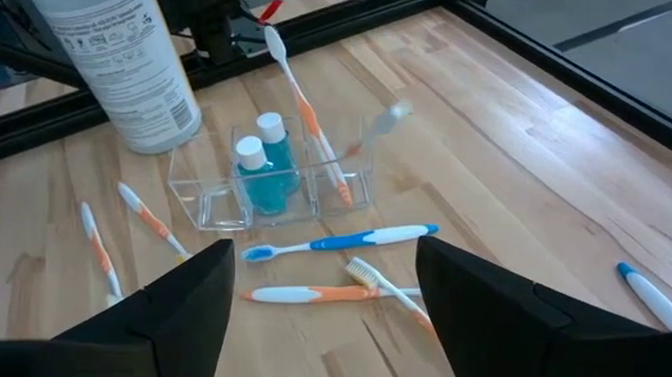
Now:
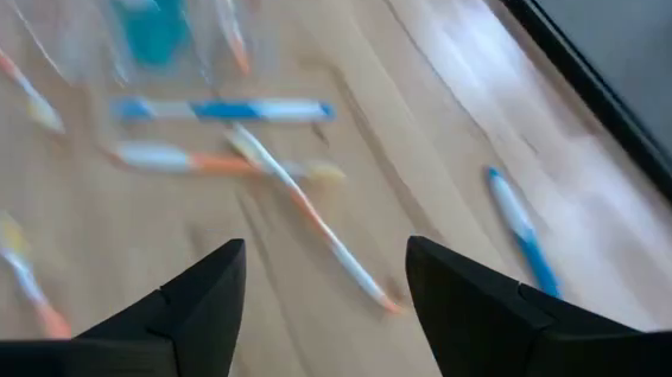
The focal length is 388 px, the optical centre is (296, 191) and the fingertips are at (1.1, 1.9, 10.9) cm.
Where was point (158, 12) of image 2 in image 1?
[272, 167]
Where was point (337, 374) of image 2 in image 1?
out of view
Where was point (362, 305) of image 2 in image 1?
out of view
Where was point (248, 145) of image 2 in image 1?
[364, 271]
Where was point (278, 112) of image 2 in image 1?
[386, 236]
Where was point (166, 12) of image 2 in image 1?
[279, 166]
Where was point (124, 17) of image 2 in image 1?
[245, 177]
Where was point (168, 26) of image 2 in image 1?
[282, 179]
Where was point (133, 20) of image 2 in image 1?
[253, 179]
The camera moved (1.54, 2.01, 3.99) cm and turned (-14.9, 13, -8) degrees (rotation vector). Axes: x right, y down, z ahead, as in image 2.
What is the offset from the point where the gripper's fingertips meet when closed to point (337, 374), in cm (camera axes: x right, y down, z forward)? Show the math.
Match in image 1: out of view, so can't triangulate
Estimated depth ≈ 25.4 cm
Right of the camera = (x − centre x) × depth ÷ focal length = (337 − 296) × 25.4 ÷ 388 = 2.7 cm
Down from the camera = (y − centre y) × depth ÷ focal length = (374 − 191) × 25.4 ÷ 388 = 12.0 cm
From the fingertips = (right, down, depth) − fingertips = (2.7, 12.0, 25.4) − (1.1, 1.9, 10.9) = (1.6, 10.1, 14.5) cm
Between the fingers? no
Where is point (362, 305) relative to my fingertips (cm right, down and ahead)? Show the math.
Match in image 1: out of view, so can't triangulate
Estimated depth ≈ 27.5 cm
Right of the camera = (x − centre x) × depth ÷ focal length = (362 − 296) × 27.5 ÷ 388 = 4.7 cm
Down from the camera = (y − centre y) × depth ÷ focal length = (305 − 191) × 27.5 ÷ 388 = 8.1 cm
From the fingertips = (right, down, depth) − fingertips = (4.7, 8.1, 27.5) − (1.1, 1.9, 10.9) = (3.6, 6.2, 16.6) cm
Between the fingers? no
